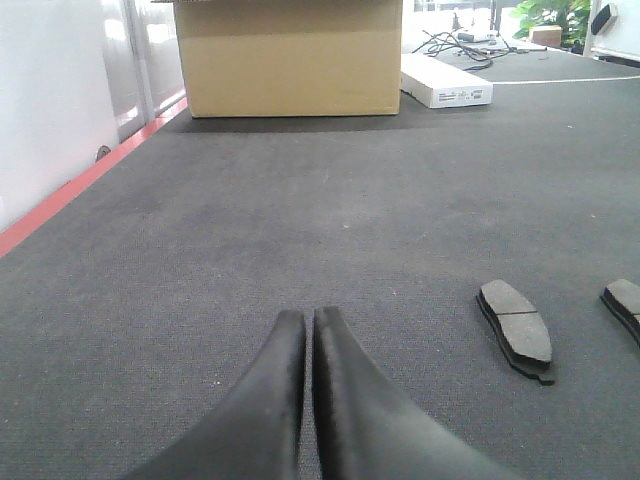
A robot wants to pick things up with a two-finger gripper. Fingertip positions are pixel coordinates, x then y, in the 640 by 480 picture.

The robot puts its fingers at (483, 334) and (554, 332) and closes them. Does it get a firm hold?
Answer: Yes

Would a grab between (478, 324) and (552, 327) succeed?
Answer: Yes

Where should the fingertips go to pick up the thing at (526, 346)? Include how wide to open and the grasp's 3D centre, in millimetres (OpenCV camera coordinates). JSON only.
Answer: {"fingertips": [[478, 327], [552, 326]], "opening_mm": 56, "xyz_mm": [159, 83, 383]}

